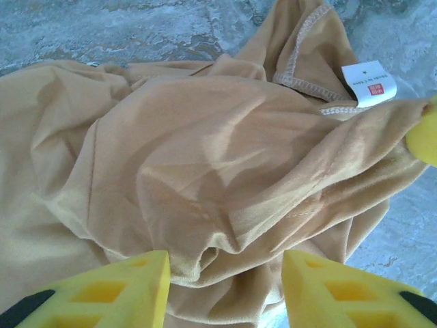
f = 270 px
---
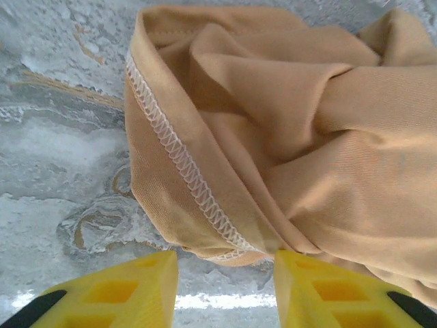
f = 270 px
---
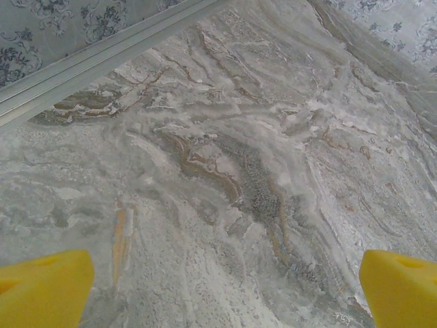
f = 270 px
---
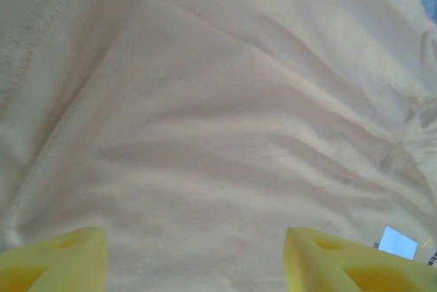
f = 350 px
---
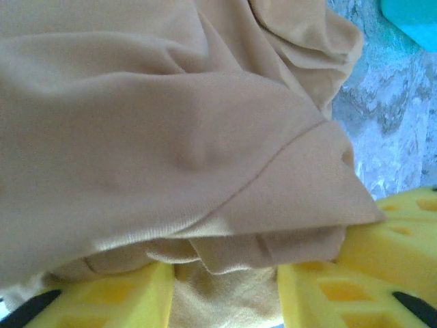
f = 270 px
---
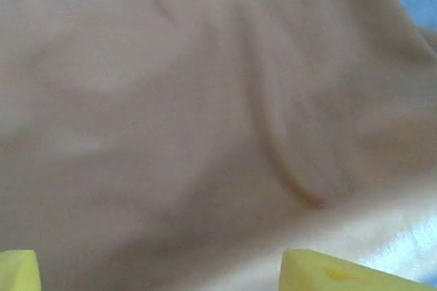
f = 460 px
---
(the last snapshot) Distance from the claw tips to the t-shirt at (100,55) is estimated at 11.4 cm.
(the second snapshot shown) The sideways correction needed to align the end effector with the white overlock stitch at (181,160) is 1.6 cm left.
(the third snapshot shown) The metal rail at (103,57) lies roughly 23.1 cm from the fingertips.
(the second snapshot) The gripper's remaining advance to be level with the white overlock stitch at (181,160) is 1.7 cm.
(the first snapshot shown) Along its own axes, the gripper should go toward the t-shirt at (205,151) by 0.8 cm left and 2.8 cm up.
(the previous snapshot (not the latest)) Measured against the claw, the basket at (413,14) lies right.
